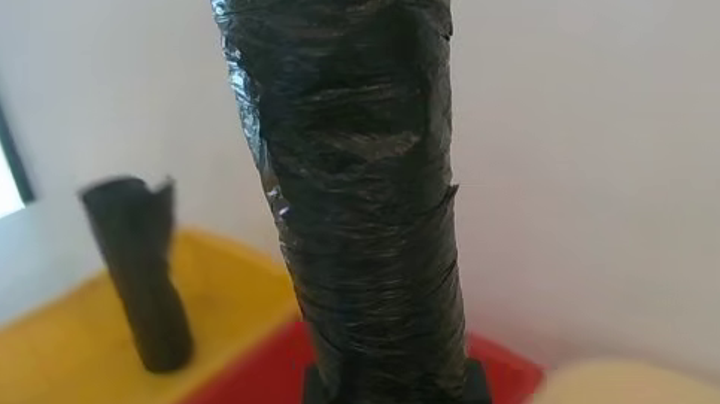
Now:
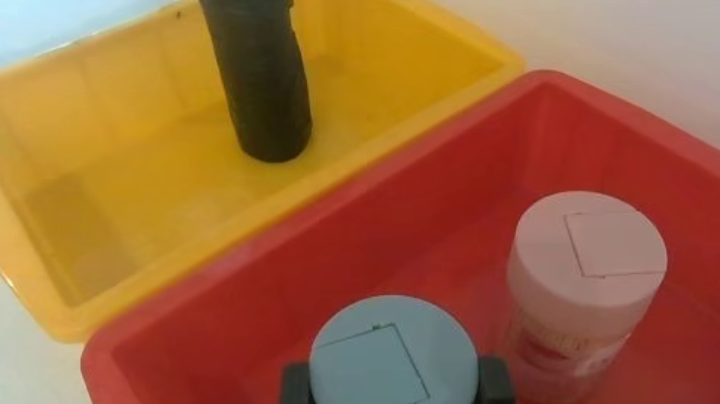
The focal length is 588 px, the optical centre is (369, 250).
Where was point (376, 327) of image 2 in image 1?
out of view
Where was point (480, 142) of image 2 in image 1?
hidden
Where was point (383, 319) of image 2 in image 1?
out of view
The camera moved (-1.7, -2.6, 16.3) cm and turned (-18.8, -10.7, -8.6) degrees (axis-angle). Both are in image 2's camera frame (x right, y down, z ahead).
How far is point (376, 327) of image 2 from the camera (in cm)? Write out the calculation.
Same point in image 1: out of view, so can't triangulate
Estimated depth ≈ 17.1 cm
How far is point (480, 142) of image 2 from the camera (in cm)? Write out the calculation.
Same point in image 1: hidden, so can't triangulate
Estimated depth ≈ 26.5 cm
